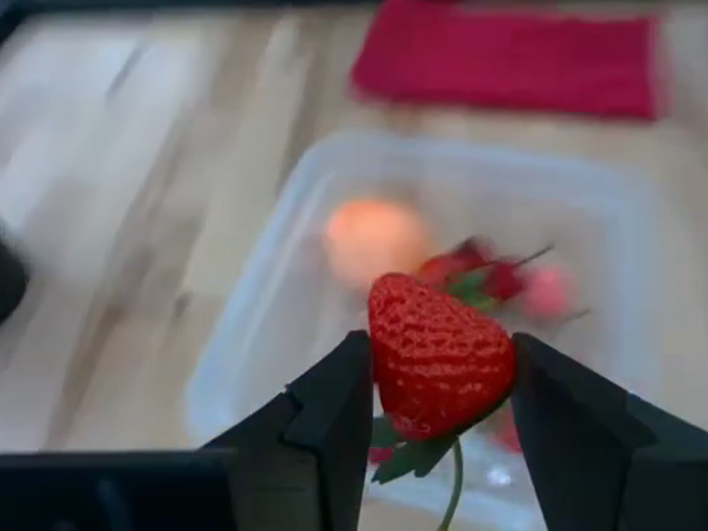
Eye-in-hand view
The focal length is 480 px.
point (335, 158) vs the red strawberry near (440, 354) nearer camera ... The red strawberry near (440, 354).
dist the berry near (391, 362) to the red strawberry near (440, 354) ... 1 centimetre.
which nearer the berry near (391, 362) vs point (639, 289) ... The berry near (391, 362).
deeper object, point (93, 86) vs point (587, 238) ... Point (93, 86).
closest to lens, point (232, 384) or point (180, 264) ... Point (232, 384).
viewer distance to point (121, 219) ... 37 centimetres.
